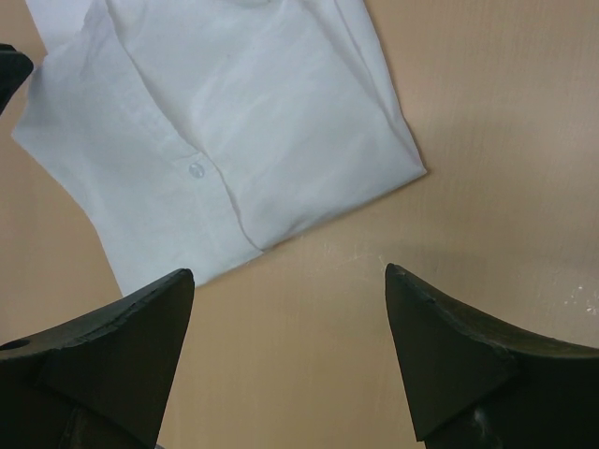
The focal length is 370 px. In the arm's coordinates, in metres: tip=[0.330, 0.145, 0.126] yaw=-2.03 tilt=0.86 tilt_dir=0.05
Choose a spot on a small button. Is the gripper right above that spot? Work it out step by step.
Small button: pixel (197, 170)
Spot straight below the gripper: (369, 237)
Offset right in the picture ≈ -0.130 m
Offset up in the picture ≈ 0.043 m
Picture right, in the arm's axes = (cos(yaw), sin(yaw)) = (cos(-2.03), sin(-2.03)) = (-0.443, -0.896)
Picture up, in the arm's axes = (-sin(yaw), cos(yaw)) = (0.896, -0.443)
Move = offset right × picture right + offset up × picture up = -0.130 × (-0.443, -0.896) + 0.043 × (0.896, -0.443) = (0.096, 0.097) m
Goal = tip + move = (0.330, 0.145) + (0.096, 0.097) = (0.426, 0.242) m
Distance to move = √(0.096² + 0.097²) = 0.136 m
Lined up (within 0.02 m)? 0.136 ≥ 0.02, so no
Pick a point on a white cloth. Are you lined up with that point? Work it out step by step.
White cloth: pixel (209, 128)
Spot straight below the gripper: (369, 237)
Offset right in the picture ≈ -0.113 m
Offset up in the picture ≈ 0.073 m
Picture right, in the arm's axes = (cos(yaw), sin(yaw)) = (cos(-2.03), sin(-2.03)) = (-0.443, -0.896)
Picture up, in the arm's axes = (-sin(yaw), cos(yaw)) = (0.896, -0.443)
Move = offset right × picture right + offset up × picture up = -0.113 × (-0.443, -0.896) + 0.073 × (0.896, -0.443) = (0.115, 0.069) m
Goal = tip + move = (0.330, 0.145) + (0.115, 0.069) = (0.445, 0.214) m
Distance to move = √(0.115² + 0.069²) = 0.134 m
Lined up (within 0.02 m)? 0.134 ≥ 0.02, so no
